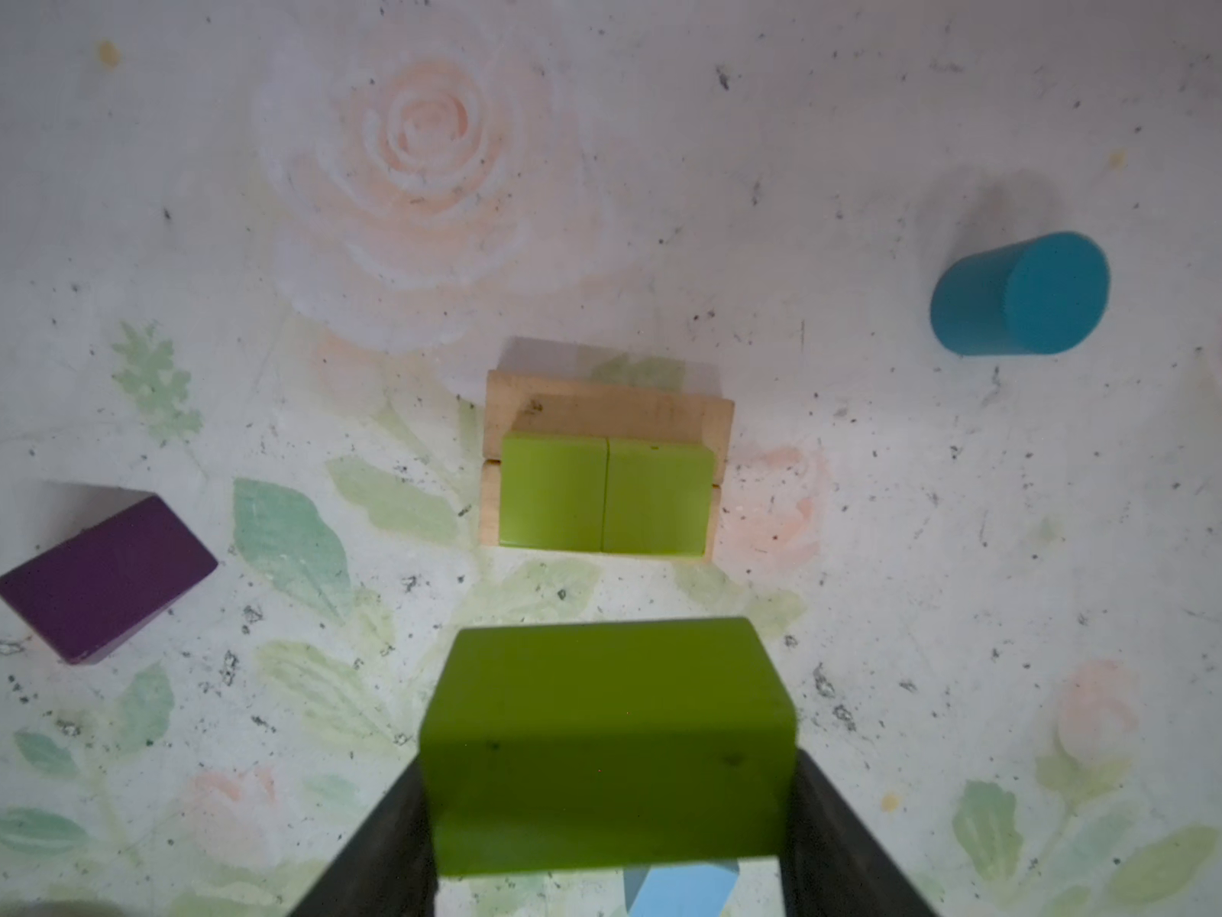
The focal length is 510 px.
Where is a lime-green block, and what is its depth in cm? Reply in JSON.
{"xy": [609, 740], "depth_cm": 8.0}
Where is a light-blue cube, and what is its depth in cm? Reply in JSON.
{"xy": [685, 889], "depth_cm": 17.4}
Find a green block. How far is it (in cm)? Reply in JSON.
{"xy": [660, 475], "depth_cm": 14.3}
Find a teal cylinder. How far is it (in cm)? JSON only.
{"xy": [1021, 297], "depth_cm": 13.8}
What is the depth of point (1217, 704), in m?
0.206
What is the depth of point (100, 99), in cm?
14.4
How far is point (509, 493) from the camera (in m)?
0.143
